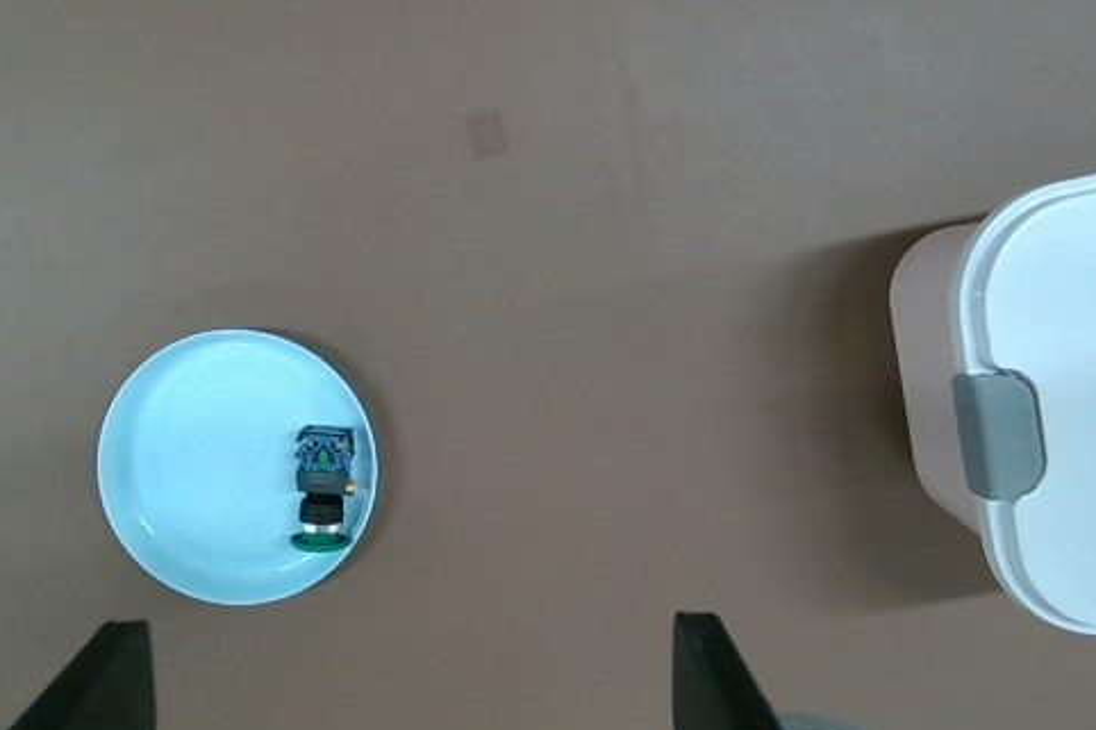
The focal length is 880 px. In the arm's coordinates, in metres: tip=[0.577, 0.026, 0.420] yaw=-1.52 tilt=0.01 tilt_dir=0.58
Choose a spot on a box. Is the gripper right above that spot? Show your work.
Box: at (1081, 405)
Going straight down, the gripper lands at: (464, 343)
Offset right in the image ≈ 0.315 m
Offset up in the image ≈ -0.019 m
Image right, in the arm's axes = (cos(yaw), sin(yaw)) = (cos(-1.52), sin(-1.52)) = (0.051, -0.999)
Image up, in the arm's axes = (-sin(yaw), cos(yaw)) = (0.999, 0.051)
Move = offset right × image right + offset up × image up = 0.315 × (0.051, -0.999) + (-0.019) × (0.999, 0.051) = (-0.003, -0.316) m
New position = tip + move = (0.577, 0.026) + (-0.003, -0.316) = (0.574, -0.290) m
Distance to move = √((-0.003)² + (-0.316)²) = 0.316 m
Lined up (within 0.02 m)? 0.316 ≥ 0.02, so no
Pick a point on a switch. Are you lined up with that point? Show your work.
Switch: at (326, 483)
Going straight down, the gripper lands at: (464, 343)
Offset right in the image ≈ -0.090 m
Offset up in the image ≈ -0.085 m
Image right, in the arm's axes = (cos(yaw), sin(yaw)) = (cos(-1.52), sin(-1.52)) = (0.051, -0.999)
Image up, in the arm's axes = (-sin(yaw), cos(yaw)) = (0.999, 0.051)
Move = offset right × image right + offset up × image up = -0.090 × (0.051, -0.999) + (-0.085) × (0.999, 0.051) = (-0.090, 0.086) m
New position = tip + move = (0.577, 0.026) + (-0.090, 0.086) = (0.487, 0.112) m
Distance to move = √((-0.090)² + 0.086²) = 0.124 m
Lined up (within 0.02 m)? 0.124 ≥ 0.02, so no
